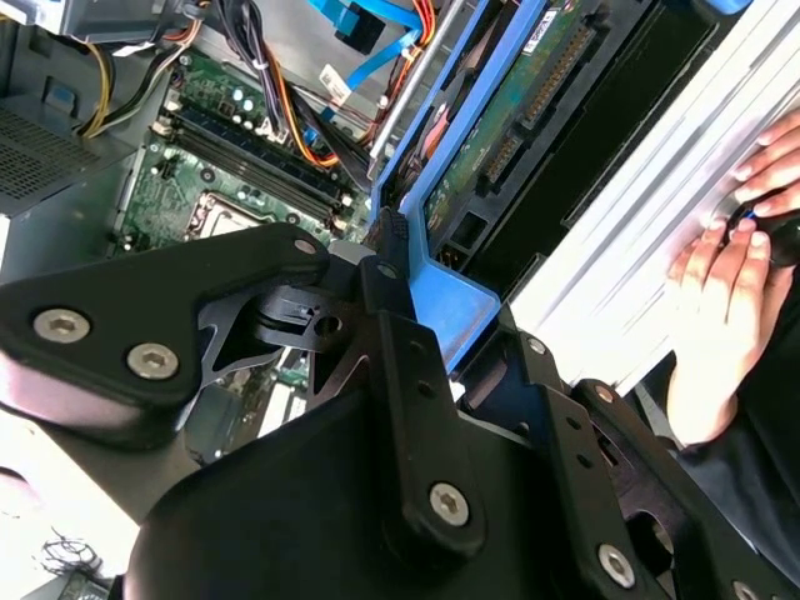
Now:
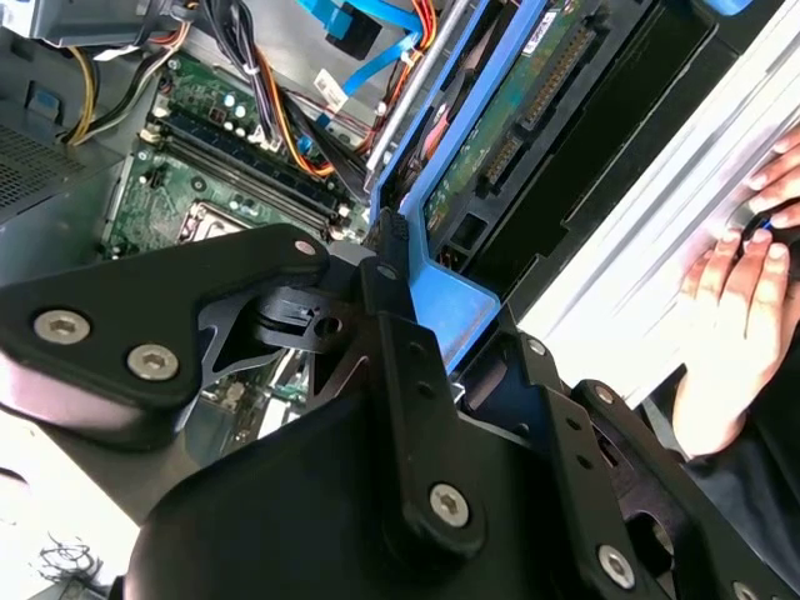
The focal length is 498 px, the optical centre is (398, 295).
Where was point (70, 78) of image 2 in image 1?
[86, 73]
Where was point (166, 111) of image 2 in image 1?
[178, 105]
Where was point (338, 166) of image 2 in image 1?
[342, 157]
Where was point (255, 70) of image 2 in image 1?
[264, 65]
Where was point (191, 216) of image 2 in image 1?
[200, 206]
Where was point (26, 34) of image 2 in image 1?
[57, 31]
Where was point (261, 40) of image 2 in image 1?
[270, 37]
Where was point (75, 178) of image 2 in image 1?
[91, 168]
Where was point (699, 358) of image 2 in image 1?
[686, 344]
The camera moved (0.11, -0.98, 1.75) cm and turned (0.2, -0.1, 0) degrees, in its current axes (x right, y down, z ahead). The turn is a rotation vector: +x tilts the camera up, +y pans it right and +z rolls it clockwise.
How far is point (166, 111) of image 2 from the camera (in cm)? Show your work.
Same point in image 1: (178, 105)
Lens distortion: small
Without the rotation = (178, 105) rotated by (-0.2, 0.1, 0) degrees = (179, 107)
Parallax in x = 179 - 166 = 13 px
Pixels from centre = 179 - 398 = -219 px
Depth = (focal length * move right - pixels from centre * move ahead) / parallax = (498 * 0.11 - (-219) * 1.75) / 13 = (54.78 - (-383.25)) / 13 = 438.03 / 13 = 33.7 cm
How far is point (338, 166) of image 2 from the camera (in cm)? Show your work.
Same point in image 1: (342, 157)
Lens distortion: small
Without the rotation = (342, 157) rotated by (-0.2, 0.1, 0) degrees = (343, 159)
Parallax in y = 159 - 166 = -7 px, too small to triangulate
Depth ≈ 30.7 cm
